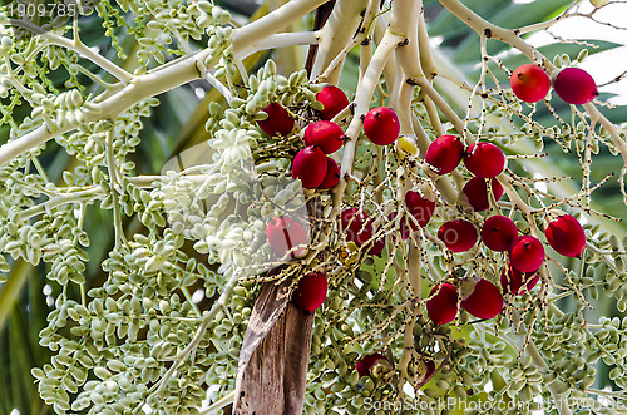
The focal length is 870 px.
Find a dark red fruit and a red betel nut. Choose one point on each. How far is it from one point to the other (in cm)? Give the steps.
Dark red fruit: at (325, 136), depth ≈ 54.7 cm
Red betel nut: at (566, 236), depth ≈ 59.7 cm
Difference across the image ≈ 17.8 cm
Depth difference = 59.7 - 54.7 = 5.0 cm
Straight-line distance = √(difference across the image² + depth difference²) = √(17.8² + 5.0²) = 18.5 cm
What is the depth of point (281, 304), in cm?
55.8
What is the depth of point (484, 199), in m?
0.620
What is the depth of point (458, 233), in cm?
62.2
